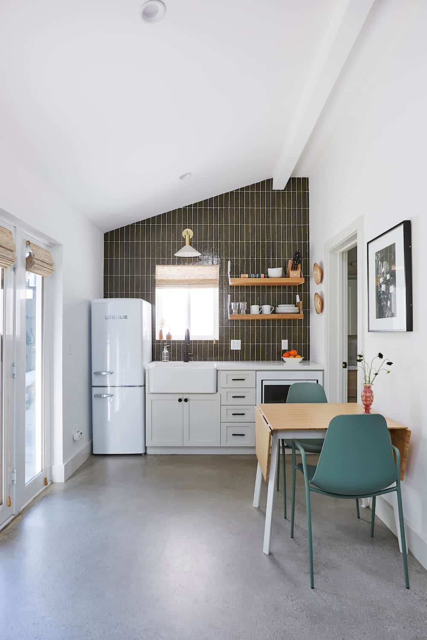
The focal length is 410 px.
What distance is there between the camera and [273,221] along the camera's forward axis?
4844 mm

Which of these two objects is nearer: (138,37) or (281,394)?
(138,37)

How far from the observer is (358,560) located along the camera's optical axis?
87.3 inches

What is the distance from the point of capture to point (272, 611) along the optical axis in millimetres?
1799

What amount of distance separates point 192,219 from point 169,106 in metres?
2.13

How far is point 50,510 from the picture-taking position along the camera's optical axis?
2.84 metres

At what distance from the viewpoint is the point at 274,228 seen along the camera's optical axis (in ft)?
15.9

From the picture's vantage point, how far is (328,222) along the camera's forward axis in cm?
403

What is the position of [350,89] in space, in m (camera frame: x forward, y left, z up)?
(2.97, -0.99, 1.66)

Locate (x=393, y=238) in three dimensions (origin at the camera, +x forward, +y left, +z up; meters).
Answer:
(2.46, -1.08, 0.49)

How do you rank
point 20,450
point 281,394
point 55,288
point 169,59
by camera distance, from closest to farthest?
point 169,59, point 20,450, point 55,288, point 281,394

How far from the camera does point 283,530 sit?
255 centimetres

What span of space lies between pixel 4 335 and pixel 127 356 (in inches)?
61.7

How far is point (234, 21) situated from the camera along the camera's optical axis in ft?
6.98

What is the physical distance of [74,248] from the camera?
3.75 m

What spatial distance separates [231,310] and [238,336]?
32 centimetres

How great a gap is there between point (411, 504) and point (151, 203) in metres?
3.53

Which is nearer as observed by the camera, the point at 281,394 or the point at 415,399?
the point at 415,399

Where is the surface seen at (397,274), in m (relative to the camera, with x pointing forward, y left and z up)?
(2.42, -1.08, 0.27)

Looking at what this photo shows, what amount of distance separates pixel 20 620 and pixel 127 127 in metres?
2.80

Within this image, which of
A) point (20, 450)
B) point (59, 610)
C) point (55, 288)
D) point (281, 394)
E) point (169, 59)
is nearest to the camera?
point (59, 610)

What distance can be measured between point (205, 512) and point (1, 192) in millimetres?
2419

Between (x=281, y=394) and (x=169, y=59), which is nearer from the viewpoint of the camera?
(x=169, y=59)
